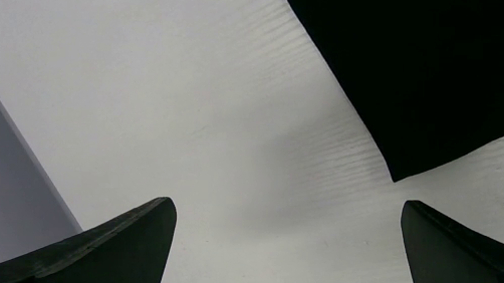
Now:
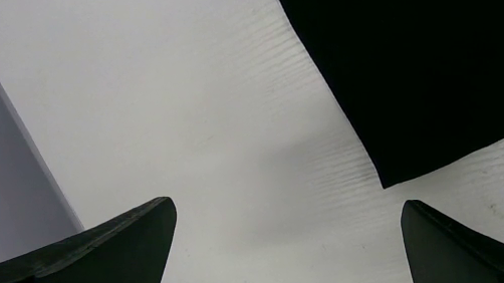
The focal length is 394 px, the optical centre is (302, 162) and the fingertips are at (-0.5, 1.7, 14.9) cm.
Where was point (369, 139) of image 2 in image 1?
[377, 131]
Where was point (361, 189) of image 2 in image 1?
[367, 183]
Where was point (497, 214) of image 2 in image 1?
out of view
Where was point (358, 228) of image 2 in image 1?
[363, 223]
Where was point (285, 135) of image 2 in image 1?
[285, 126]
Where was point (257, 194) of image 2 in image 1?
[255, 186]
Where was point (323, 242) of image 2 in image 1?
[325, 237]
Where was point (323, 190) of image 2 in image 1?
[326, 183]
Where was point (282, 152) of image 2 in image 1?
[281, 142]
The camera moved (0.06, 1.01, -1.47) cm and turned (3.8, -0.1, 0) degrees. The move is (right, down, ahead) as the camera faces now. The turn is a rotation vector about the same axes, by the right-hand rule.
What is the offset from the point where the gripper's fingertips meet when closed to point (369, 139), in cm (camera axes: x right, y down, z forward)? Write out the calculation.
Match in image 1: (377, 131)
Lens distortion: small
With the camera's turn undone = (377, 131) rotated by (-3.8, 0.1, 0) degrees = (377, 157)
Shift in y = 157 - 139 = 18 px
Pixels from centre = 157 - 162 = -5 px
Depth = (focal length * move down - pixels from centre * move ahead) / shift = (394 * 1.01 - (-5) * (-1.47)) / 18 = (397.94 - 7.35) / 18 = 390.59 / 18 = 21.7 cm
Right of the camera = (x - centre x) * depth / focal length = (369 - 302) * 21.7 / 394 = 3.7 cm
Down from the camera = (y - centre y) * depth / focal length = (139 - 162) * 21.7 / 394 = -1.3 cm
From the fingertips = (right, down, depth) - fingertips = (3.7, -1.3, 21.7) - (-0.5, 1.7, 14.9) = (4.2, -3.0, 6.8) cm
Between the fingers? no
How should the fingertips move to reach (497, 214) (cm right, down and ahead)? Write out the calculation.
Match in image 1: out of view, so can't triangulate
Depth ~ 20.6 cm
Right of the camera = (x - centre x) * depth / focal length = (497 - 302) * 20.6 / 394 = 10.2 cm
Down from the camera = (y - centre y) * depth / focal length = (214 - 162) * 20.6 / 394 = 2.7 cm
From the fingertips = (right, down, depth) - fingertips = (10.2, 2.7, 20.6) - (-0.5, 1.7, 14.9) = (10.7, 1.0, 5.7) cm
Between the fingers? no
